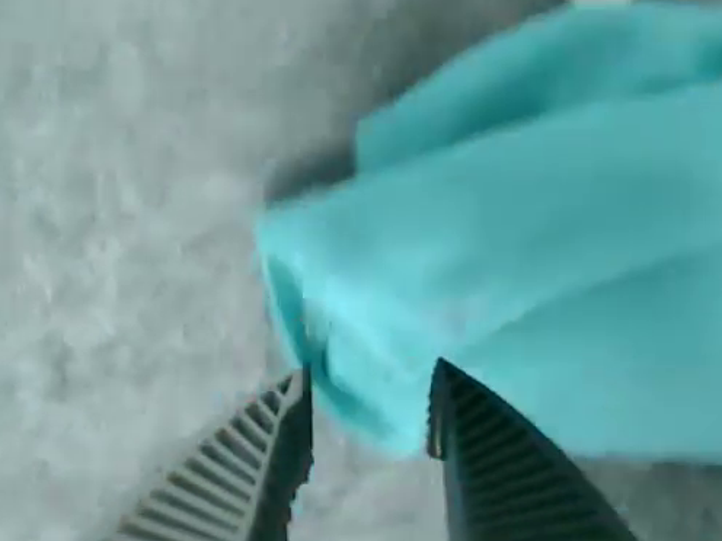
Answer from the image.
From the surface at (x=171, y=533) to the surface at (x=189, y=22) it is 5.2 inches.
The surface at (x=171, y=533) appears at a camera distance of 3.3 inches.
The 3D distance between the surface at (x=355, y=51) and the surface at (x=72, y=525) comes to 6.6 inches.
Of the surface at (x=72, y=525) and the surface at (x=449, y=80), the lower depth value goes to the surface at (x=449, y=80).
